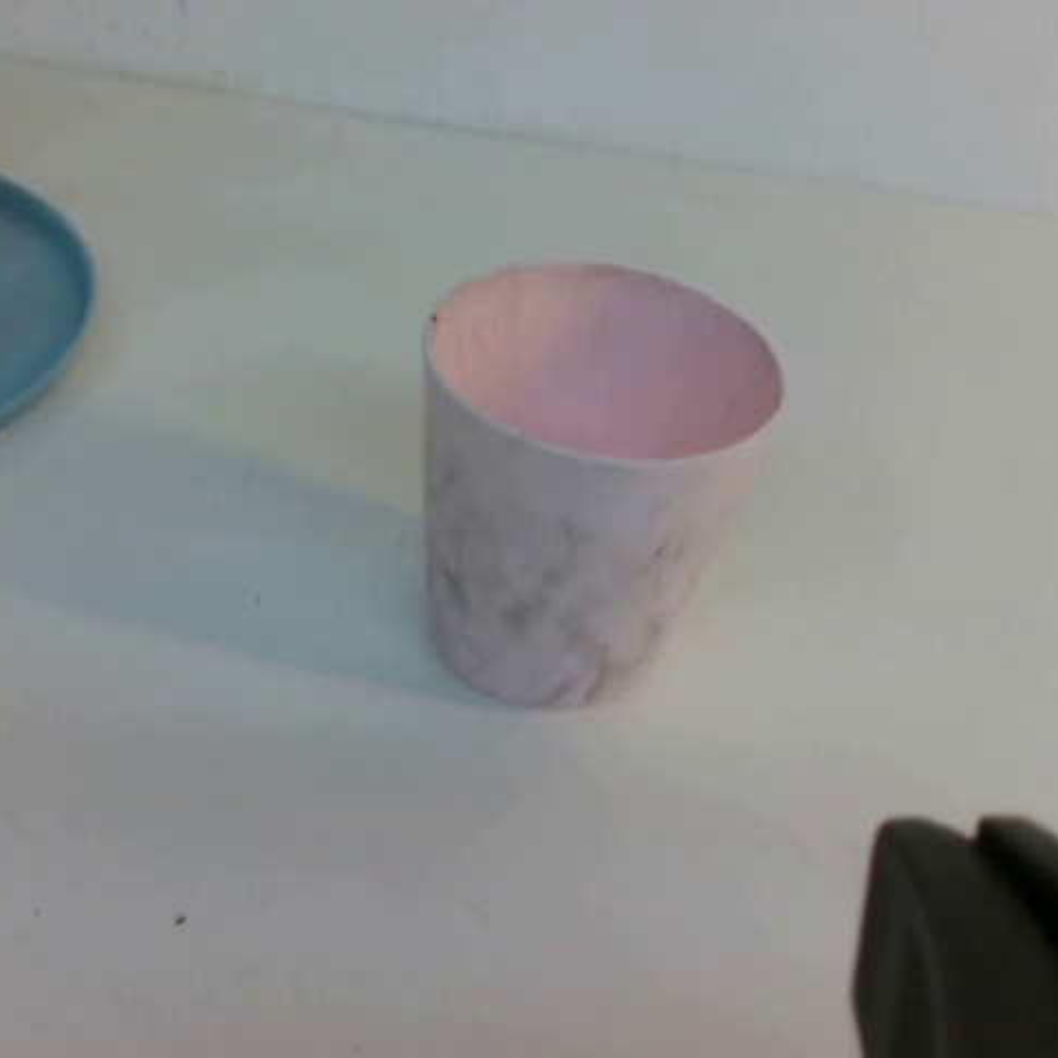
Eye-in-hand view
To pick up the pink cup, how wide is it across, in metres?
0.071 m

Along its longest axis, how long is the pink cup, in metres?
0.107 m

